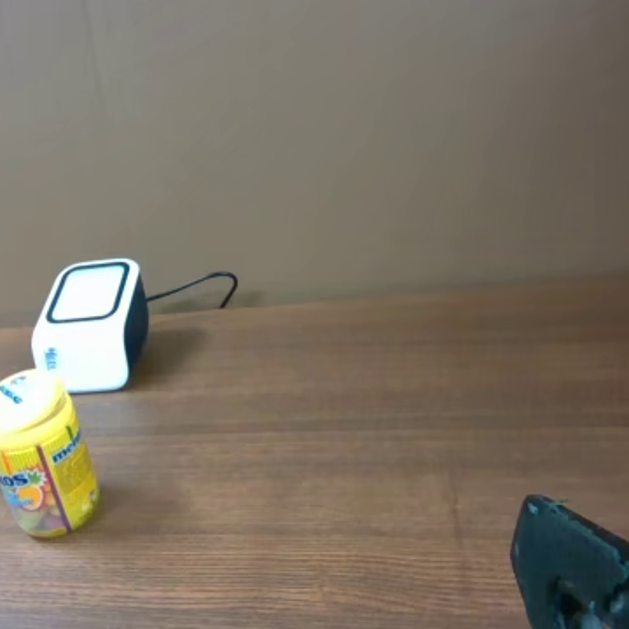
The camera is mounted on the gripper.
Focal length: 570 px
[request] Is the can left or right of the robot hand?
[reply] Left
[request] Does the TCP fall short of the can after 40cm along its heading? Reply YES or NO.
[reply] NO
